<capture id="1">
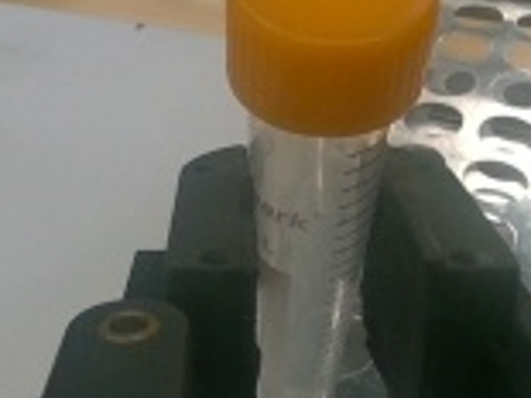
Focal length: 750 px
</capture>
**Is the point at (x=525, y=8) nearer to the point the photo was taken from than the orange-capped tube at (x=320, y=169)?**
no

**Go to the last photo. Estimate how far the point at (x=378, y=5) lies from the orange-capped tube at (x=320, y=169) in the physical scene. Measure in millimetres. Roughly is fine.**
19 mm

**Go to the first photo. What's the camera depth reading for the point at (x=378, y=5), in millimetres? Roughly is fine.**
61 mm

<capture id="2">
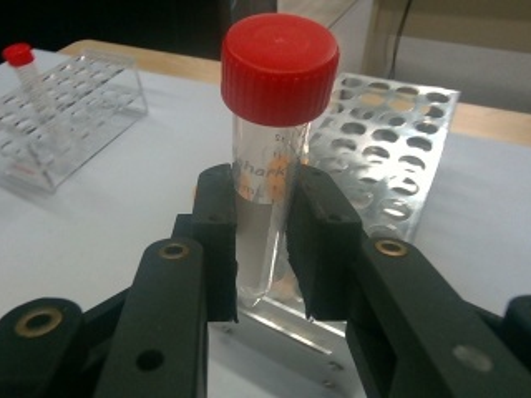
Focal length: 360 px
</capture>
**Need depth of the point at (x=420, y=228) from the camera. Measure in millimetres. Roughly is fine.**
308 mm

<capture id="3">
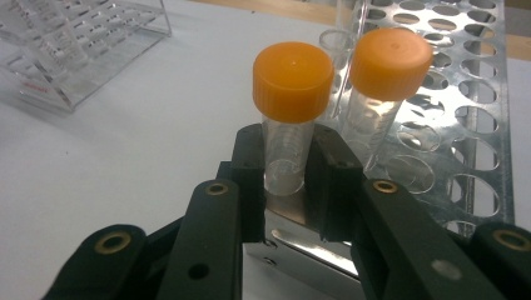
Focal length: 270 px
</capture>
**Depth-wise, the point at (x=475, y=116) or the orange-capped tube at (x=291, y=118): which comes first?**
the orange-capped tube at (x=291, y=118)

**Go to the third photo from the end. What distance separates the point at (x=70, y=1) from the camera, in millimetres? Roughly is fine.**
502 mm

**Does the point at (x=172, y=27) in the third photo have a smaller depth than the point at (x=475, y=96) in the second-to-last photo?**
yes

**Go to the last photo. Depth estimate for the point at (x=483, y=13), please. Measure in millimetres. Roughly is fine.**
199 mm

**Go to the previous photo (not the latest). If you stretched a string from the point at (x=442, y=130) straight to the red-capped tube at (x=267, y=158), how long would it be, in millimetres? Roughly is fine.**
243 mm

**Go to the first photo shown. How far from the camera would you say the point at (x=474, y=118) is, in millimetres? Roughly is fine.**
237 mm

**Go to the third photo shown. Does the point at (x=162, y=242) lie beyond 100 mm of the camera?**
no

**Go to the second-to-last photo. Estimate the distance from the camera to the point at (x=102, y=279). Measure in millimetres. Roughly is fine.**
272 mm

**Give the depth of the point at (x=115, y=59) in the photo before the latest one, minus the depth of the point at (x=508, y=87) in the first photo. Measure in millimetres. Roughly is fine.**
141 mm

